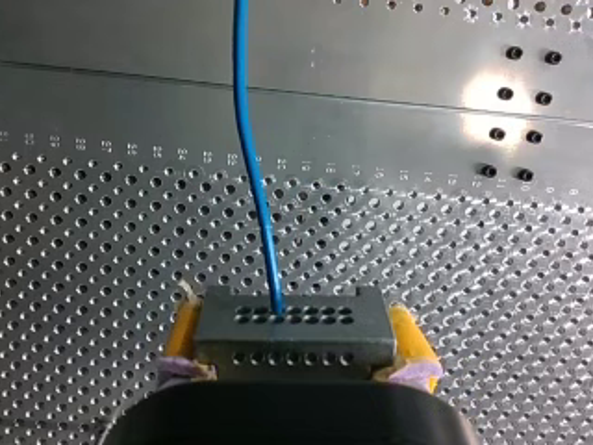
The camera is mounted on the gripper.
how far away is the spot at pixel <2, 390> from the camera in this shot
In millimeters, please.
503 millimeters
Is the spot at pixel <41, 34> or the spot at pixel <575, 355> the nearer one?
the spot at pixel <41, 34>
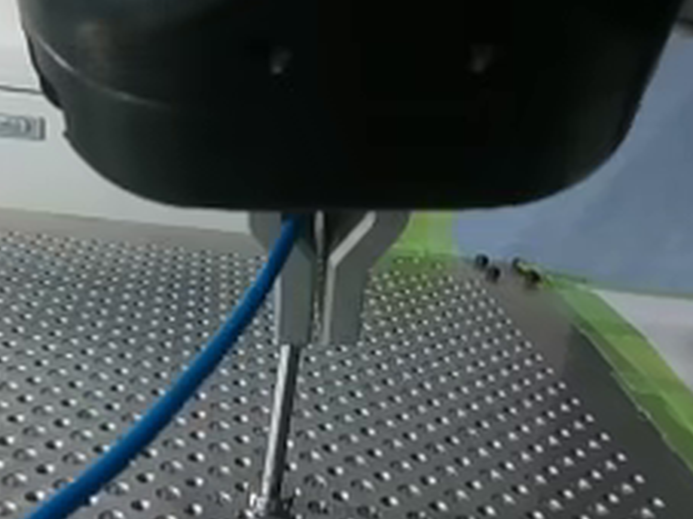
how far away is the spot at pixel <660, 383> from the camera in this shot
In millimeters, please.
563 millimeters
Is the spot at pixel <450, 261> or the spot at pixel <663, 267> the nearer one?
the spot at pixel <450, 261>
